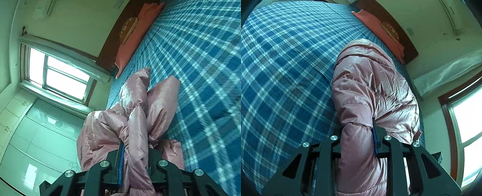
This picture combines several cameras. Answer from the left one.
Prompt: Please estimate how far the plaid sheet at (228, 69) lies from the surface at (50, 68). (in m) Round it. Tell me briefly.
Response: The distance separating the plaid sheet at (228, 69) and the surface at (50, 68) is roughly 2.6 m.

Prompt: Tell me if the plaid sheet at (228, 69) is beyond 0.2 m from the camera.
Response: No

Prompt: What distance is the surface at (203, 153) from the camera at? (in m) Round it. Tell me briefly.
Response: The surface at (203, 153) lies at roughly 0.1 m from the camera.

Prompt: Less than 1 m between the lens and the surface at (83, 54)?
Response: No

